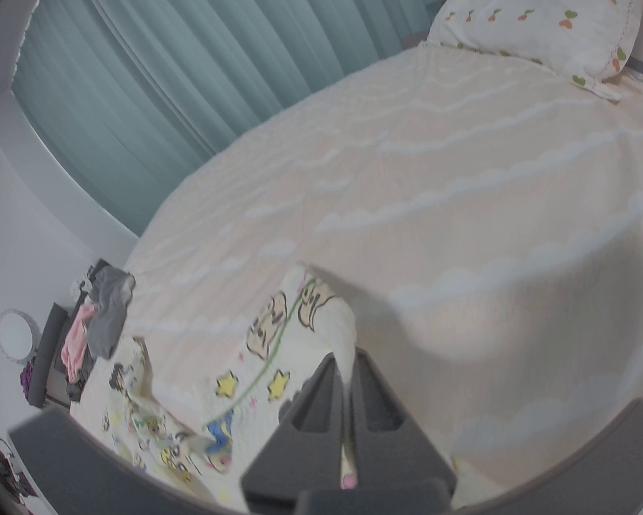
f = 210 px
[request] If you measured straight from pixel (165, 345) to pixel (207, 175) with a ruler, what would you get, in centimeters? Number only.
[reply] 71.8
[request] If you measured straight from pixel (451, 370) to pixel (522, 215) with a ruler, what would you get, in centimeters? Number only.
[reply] 10.4
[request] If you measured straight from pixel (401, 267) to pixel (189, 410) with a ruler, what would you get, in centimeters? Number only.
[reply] 20.7
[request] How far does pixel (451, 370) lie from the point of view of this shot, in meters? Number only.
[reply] 0.083
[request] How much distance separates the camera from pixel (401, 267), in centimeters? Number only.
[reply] 12.7
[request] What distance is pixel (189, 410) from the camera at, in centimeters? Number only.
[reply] 14.3
